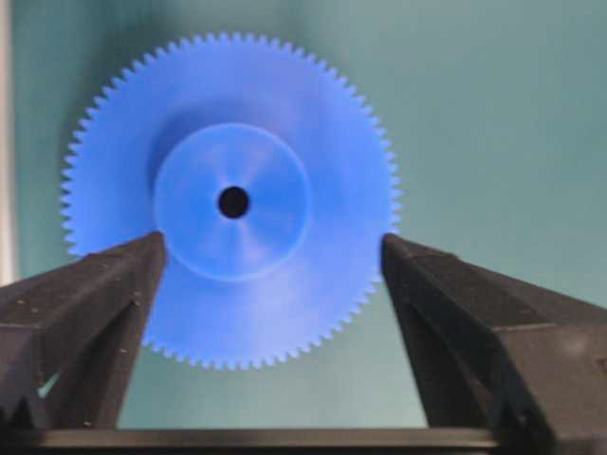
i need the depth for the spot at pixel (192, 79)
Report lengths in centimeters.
21.1
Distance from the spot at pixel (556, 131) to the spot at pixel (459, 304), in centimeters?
14.9
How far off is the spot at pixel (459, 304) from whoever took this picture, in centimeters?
11.1
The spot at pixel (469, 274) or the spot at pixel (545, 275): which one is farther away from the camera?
spot at pixel (545, 275)
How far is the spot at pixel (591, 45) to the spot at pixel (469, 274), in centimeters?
15.8
